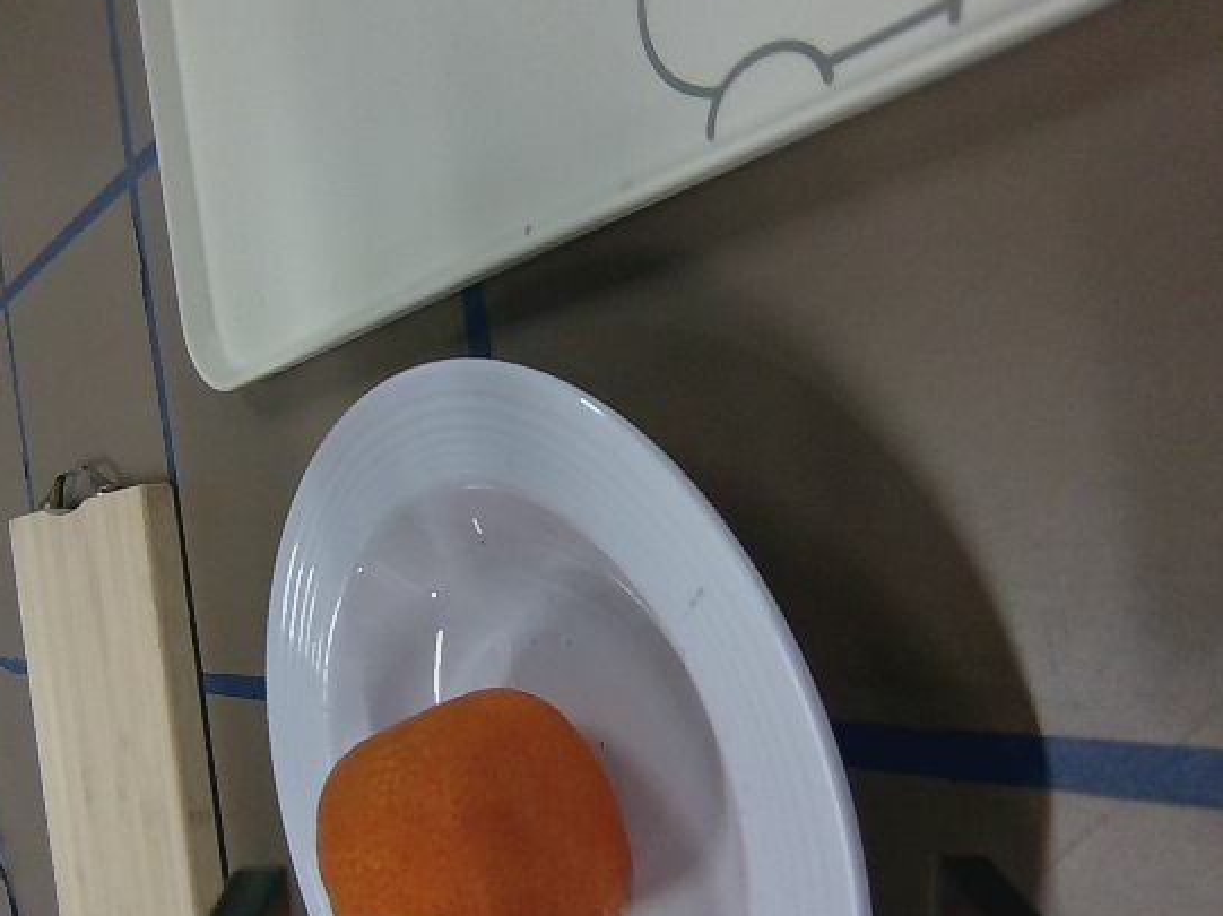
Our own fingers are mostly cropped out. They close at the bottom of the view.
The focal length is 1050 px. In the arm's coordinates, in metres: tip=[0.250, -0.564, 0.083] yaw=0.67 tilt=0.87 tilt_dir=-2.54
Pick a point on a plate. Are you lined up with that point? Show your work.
Plate: pixel (792, 733)
Where the gripper would land if lowered straight down: (789, 813)
Error right in the image ≈ 0.002 m
Error up in the image ≈ 0.016 m
Image right, in the arm's axes = (cos(yaw), sin(yaw)) = (cos(0.67), sin(0.67)) = (0.784, 0.621)
Image up, in the arm's axes = (-sin(yaw), cos(yaw)) = (-0.621, 0.784)
Move = error right × image right + error up × image up = 0.002 × (0.784, 0.621) + 0.016 × (-0.621, 0.784) = (-0.008, 0.014) m
Goal = tip + move = (0.250, -0.564) + (-0.008, 0.014) = (0.242, -0.550) m
Length of the move = √((-0.008)² + 0.014²) = 0.016 m
Lined up (within 0.02 m)? 0.016 < 0.02, so yes
